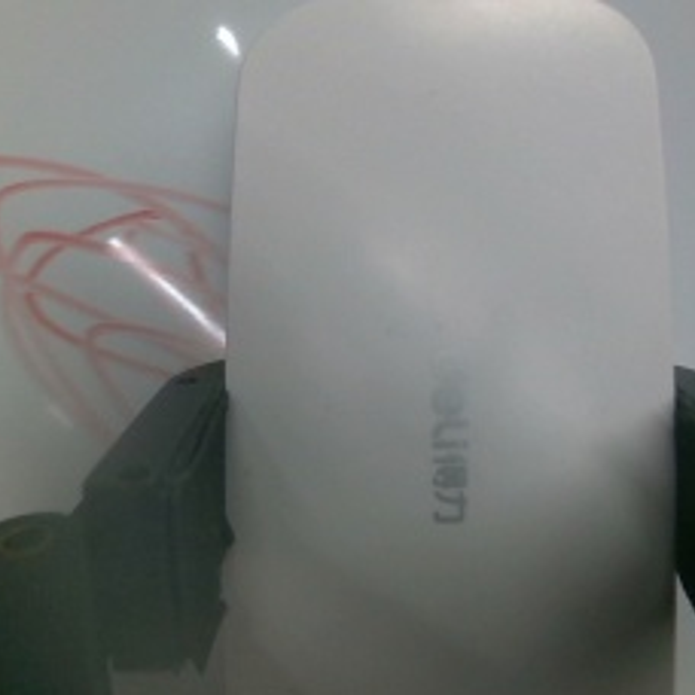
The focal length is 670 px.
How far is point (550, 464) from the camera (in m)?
0.083
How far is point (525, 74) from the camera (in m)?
0.089
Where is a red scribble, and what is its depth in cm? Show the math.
Position in the image: (105, 263)
Edge pixels: (3, 313), (165, 189)
Apparent size = sqrt((165 - 3)^2 + (313 - 189)^2) = 204 px
Real size ≈ 3.8 cm
Depth = focal length * real size / apparent size = 670 * 3.8 / 204 = 12.5 cm
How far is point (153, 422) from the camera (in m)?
0.079
